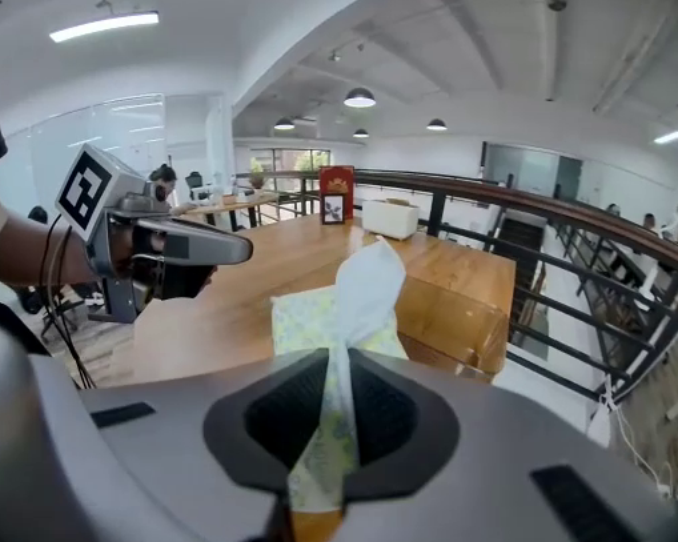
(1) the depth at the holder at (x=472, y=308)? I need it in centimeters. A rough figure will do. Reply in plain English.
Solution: From where the picture was taken, the holder at (x=472, y=308) is about 28 centimeters away.
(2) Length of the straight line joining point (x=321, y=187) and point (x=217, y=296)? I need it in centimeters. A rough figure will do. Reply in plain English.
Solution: The segment joining point (x=321, y=187) and point (x=217, y=296) has a length of 74 centimeters.
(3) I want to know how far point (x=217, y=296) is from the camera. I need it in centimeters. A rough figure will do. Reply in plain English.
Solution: Point (x=217, y=296) sits 45 centimeters from the camera.
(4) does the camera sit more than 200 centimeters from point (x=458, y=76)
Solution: Yes.
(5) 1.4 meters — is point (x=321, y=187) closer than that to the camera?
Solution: Yes.
